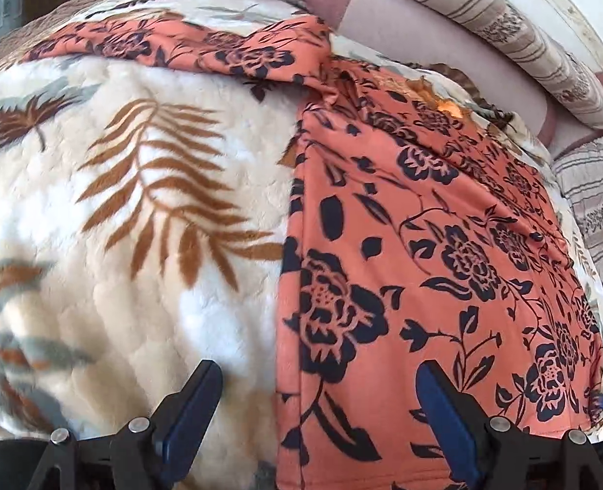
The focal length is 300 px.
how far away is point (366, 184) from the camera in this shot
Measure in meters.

Roughly 0.212 m.

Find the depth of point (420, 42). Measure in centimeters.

Roughly 52.8 cm.

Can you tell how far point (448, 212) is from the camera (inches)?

Roughly 9.6 in.

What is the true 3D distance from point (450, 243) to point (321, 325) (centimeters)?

Roughly 14.1 cm.

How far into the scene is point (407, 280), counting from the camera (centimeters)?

Roughly 17.7 cm.

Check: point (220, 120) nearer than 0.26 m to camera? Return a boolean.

True

